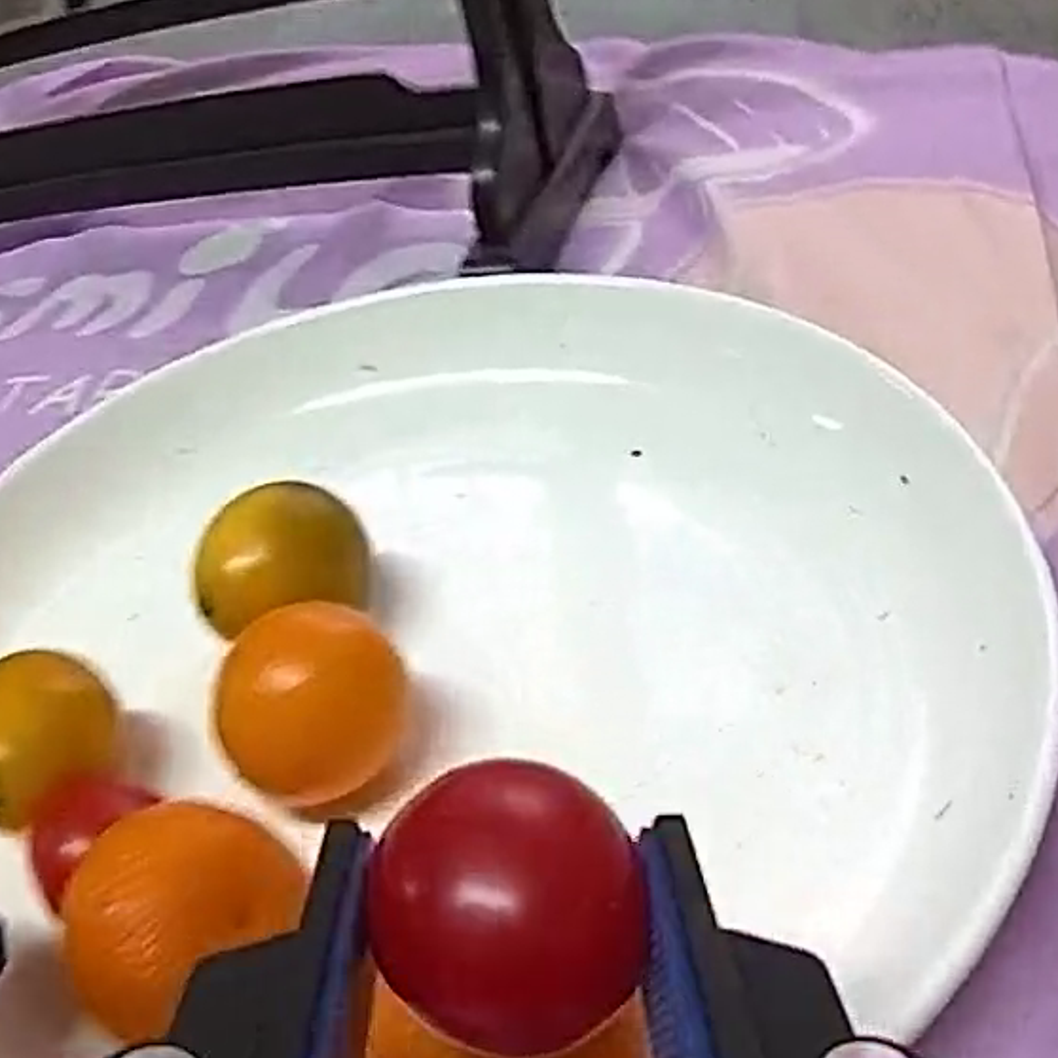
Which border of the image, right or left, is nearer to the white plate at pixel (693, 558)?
right

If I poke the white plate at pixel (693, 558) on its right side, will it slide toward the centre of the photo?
yes

